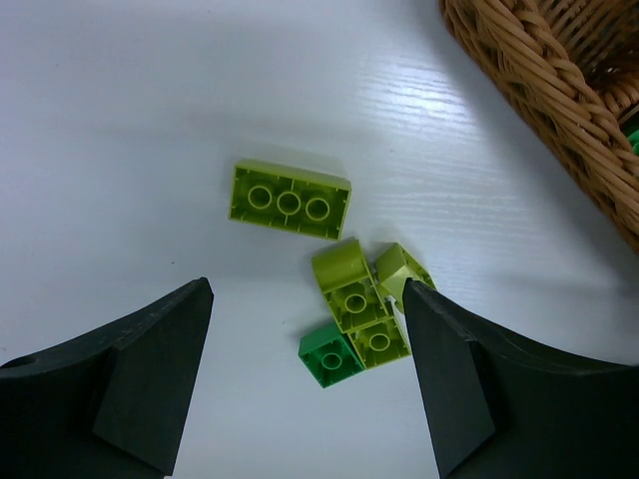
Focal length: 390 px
Input: Judging by the image, how wide do you think the small dark green lego near (326, 353) is (inches)? Digits only.
Output: 1.2
Input: please estimate depth for the small dark green lego near (326, 353)
Measure in inches. Digits only.
Output: 9.8
